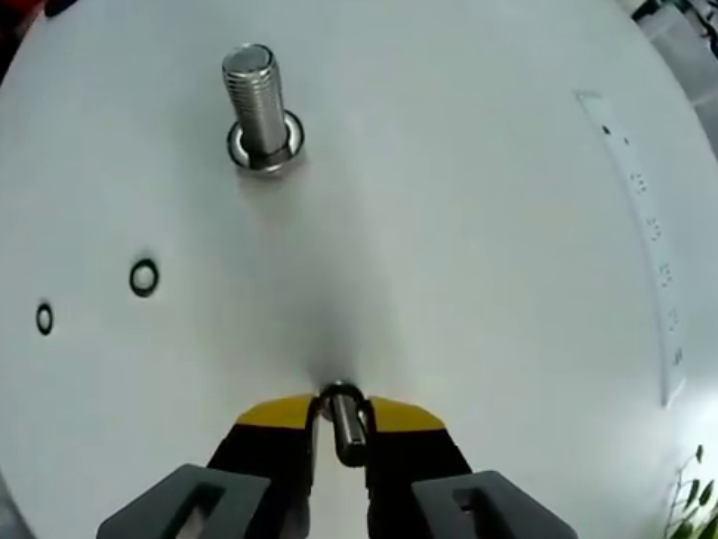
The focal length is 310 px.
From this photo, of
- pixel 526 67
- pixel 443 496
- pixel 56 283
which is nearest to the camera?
pixel 443 496

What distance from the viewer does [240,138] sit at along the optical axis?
127mm

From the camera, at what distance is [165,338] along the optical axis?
0.404 ft

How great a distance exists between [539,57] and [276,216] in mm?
260

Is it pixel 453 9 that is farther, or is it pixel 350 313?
pixel 453 9

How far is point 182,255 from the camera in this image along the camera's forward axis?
13.1 centimetres

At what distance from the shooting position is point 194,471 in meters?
0.056

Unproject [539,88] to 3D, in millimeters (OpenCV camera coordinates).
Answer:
(143, -136, 183)

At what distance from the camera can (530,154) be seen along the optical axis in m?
0.167

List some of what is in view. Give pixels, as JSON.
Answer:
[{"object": "small upright bolt", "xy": [347, 419]}]

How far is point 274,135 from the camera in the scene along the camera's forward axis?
11.5cm

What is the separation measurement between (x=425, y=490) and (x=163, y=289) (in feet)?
0.439

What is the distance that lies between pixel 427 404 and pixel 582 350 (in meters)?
0.107

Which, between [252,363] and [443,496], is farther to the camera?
[252,363]

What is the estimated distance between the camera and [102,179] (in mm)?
130

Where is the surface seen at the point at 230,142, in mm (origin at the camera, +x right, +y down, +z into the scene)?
(-60, -60, 131)

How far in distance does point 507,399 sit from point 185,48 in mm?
290

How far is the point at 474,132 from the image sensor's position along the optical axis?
0.535 ft
